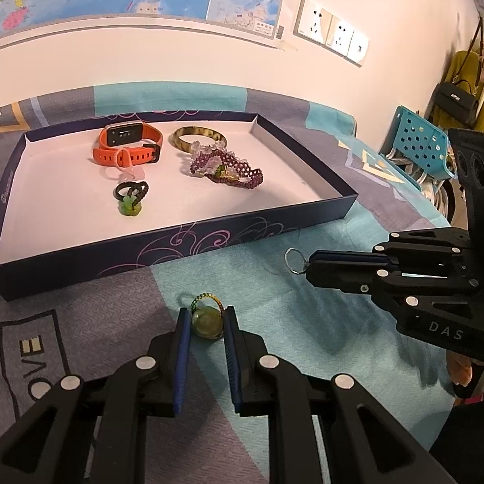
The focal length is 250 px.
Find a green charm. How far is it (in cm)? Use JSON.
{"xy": [206, 318], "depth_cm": 12.2}
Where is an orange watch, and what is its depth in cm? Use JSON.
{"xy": [125, 158], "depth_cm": 20.4}
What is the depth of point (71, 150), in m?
0.220
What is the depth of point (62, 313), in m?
0.119
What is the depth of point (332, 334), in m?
0.141
